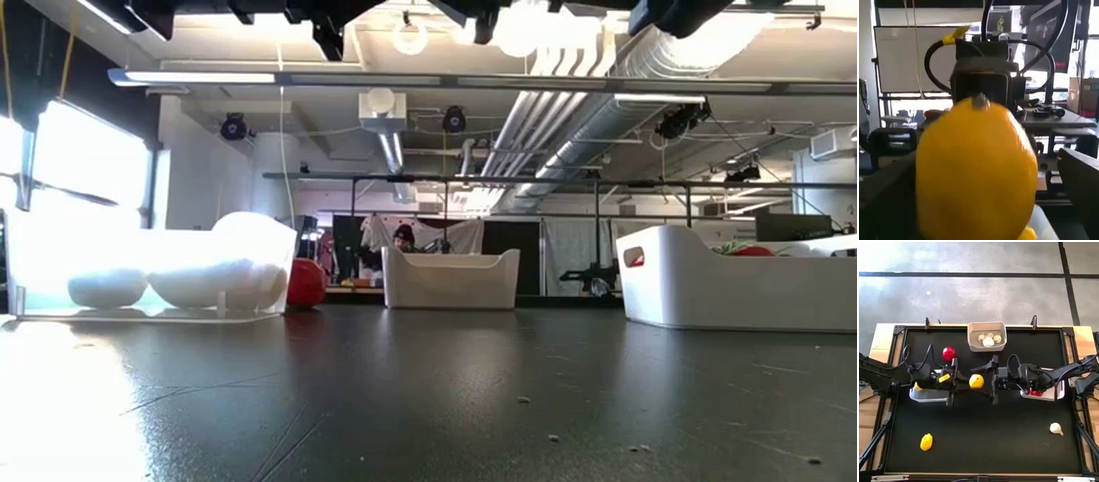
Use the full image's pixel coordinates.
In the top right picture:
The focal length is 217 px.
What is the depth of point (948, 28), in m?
2.628
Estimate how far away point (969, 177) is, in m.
0.077
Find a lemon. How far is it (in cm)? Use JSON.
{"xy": [975, 173], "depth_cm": 7.7}
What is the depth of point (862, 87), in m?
2.611
